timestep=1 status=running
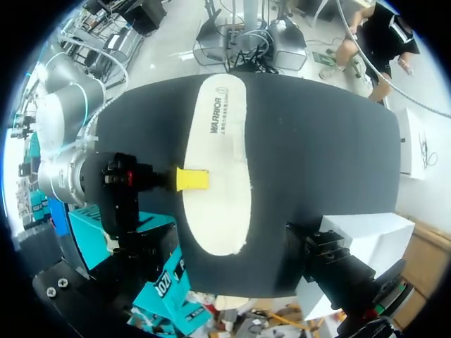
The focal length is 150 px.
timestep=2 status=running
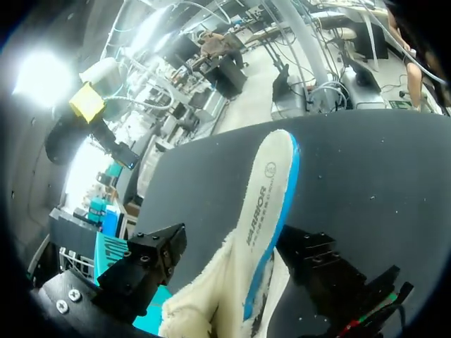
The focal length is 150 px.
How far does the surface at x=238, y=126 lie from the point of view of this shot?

Roughly 1.595 m.

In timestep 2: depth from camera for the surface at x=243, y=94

It's roughly 1.857 m from the lens.

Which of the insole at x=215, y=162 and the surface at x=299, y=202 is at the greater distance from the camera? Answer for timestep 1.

It's the surface at x=299, y=202.

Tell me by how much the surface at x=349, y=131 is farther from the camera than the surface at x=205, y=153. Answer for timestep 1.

It's 0.123 m farther away.

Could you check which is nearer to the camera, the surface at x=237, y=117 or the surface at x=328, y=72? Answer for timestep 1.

The surface at x=237, y=117, it seems.

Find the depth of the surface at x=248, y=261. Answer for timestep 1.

0.362 m from the camera.

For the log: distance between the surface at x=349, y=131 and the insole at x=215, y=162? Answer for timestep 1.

About 0.382 m, straight-line.

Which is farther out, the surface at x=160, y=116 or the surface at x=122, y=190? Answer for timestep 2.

My answer is the surface at x=160, y=116.

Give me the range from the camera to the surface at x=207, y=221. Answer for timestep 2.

Somewhere near 0.249 m.

